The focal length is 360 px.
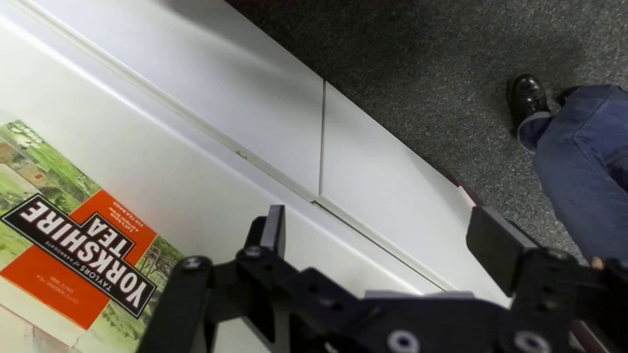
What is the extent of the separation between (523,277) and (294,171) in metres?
0.319

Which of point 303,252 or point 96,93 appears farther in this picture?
point 303,252

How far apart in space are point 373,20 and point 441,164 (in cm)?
58.0

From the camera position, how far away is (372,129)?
0.976 m

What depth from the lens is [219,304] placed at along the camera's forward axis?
0.359 feet

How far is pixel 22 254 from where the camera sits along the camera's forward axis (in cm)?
25.2

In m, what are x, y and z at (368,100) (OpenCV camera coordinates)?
(0.191, -0.278, 1.264)

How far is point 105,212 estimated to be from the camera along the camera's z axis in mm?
330

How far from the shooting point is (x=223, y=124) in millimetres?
384

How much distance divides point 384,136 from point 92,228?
2.691 ft

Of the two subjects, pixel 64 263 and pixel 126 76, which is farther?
pixel 126 76

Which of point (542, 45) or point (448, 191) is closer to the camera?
point (448, 191)

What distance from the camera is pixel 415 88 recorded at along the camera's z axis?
4.074 feet

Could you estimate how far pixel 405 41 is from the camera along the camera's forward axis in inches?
46.39

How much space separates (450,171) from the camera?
1.371m

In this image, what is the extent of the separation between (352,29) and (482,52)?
438 mm

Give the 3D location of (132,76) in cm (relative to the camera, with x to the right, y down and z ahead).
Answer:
(-16.8, -9.5, 33.3)
